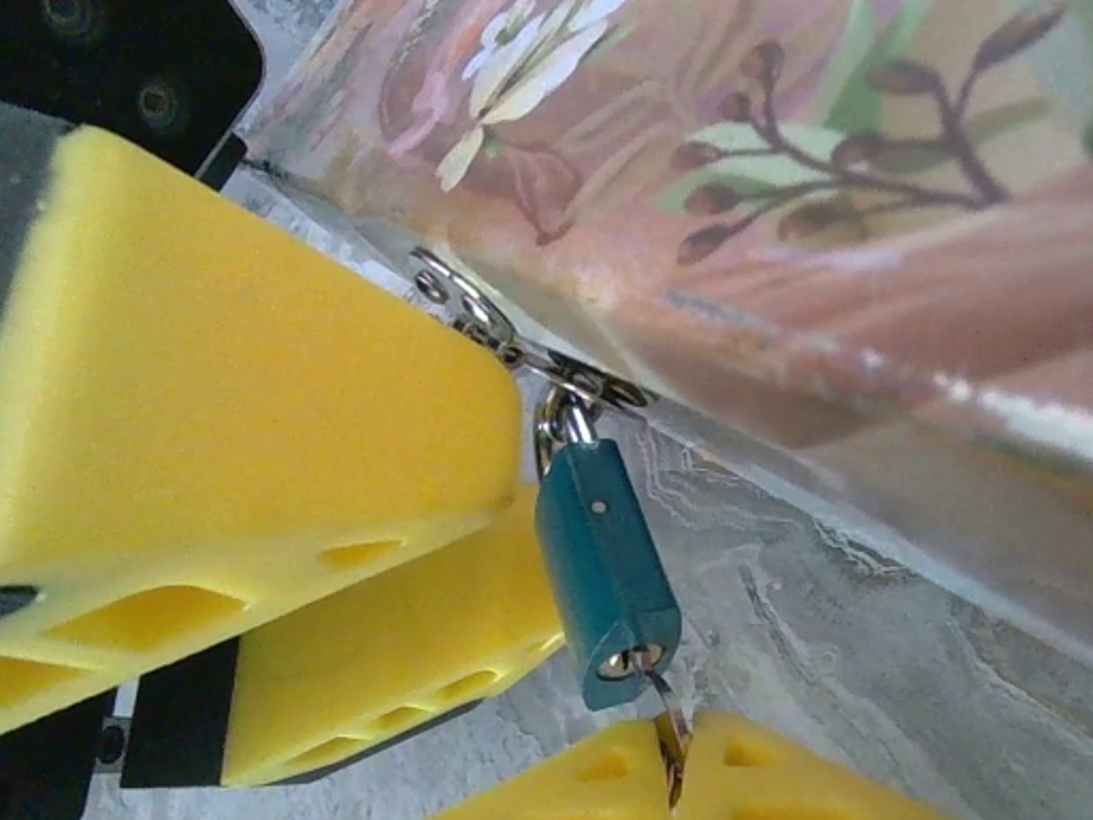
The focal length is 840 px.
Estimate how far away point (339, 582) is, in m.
0.071
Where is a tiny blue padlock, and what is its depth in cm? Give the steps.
Position in the image: (614, 599)
Opposite edges: (544, 559), (648, 528)
Size in the image = √((648 - 544)² + (559 - 528)²) = 109 px
Real size ≈ 1.2 cm
Distance = focal length × real size / size in the image = 840 × 1.2 / 109 = 9.2 cm
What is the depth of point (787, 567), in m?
0.144
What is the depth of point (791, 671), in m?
0.134
